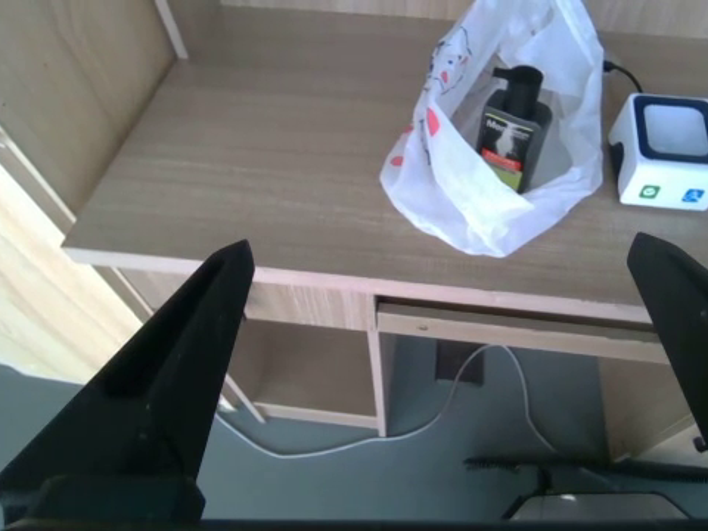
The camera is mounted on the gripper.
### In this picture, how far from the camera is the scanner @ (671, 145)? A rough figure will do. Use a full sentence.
The z-distance from the camera to the scanner @ (671, 145) is 18 inches.

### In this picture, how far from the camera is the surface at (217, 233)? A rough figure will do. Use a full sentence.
The z-distance from the camera to the surface at (217, 233) is 20 inches.

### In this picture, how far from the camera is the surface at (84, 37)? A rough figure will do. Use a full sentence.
The z-distance from the camera to the surface at (84, 37) is 21 inches.

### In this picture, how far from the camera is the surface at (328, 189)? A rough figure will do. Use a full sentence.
The z-distance from the camera to the surface at (328, 189) is 21 inches.

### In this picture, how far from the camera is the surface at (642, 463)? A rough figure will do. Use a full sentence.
The z-distance from the camera to the surface at (642, 463) is 36 inches.

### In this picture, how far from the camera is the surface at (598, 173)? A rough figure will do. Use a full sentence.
The z-distance from the camera to the surface at (598, 173) is 19 inches.

